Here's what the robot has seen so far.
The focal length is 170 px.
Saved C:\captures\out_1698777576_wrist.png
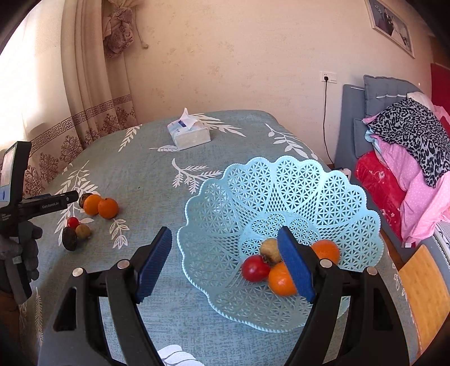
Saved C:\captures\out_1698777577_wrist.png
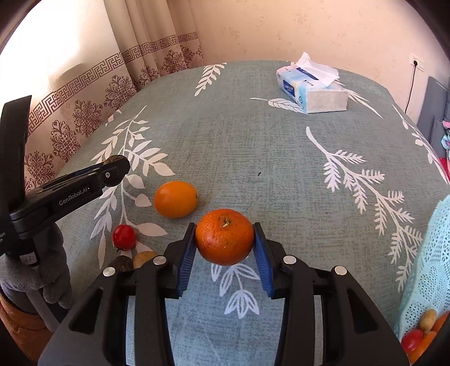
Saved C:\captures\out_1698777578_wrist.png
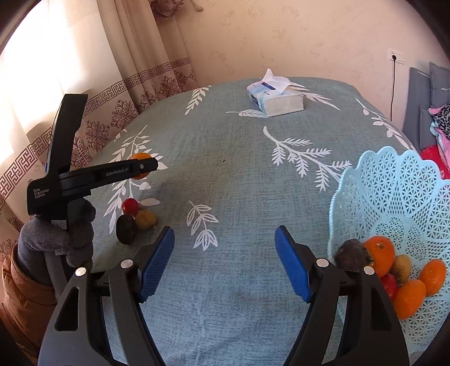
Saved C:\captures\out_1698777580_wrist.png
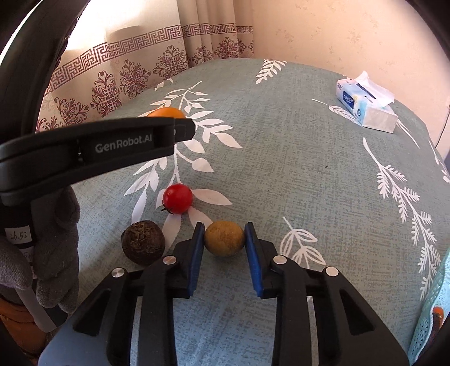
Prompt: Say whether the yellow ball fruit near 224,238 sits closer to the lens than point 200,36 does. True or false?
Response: True.

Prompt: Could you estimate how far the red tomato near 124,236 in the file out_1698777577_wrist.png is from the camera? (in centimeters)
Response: 14.7

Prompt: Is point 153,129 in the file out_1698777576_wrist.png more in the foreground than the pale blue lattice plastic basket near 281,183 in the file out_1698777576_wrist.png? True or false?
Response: False.

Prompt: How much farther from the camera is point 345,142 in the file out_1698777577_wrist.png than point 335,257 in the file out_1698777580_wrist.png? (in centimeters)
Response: 7.8

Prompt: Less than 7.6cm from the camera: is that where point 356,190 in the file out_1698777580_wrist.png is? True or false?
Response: False.

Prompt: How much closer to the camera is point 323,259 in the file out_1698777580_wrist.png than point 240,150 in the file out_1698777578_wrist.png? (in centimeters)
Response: 16.8

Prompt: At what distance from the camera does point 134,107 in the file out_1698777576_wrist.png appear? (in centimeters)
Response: 108.3

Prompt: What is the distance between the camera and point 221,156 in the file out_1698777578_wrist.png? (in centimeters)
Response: 28.0

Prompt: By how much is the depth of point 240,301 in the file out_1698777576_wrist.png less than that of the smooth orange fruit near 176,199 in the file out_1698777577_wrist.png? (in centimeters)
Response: 3.3

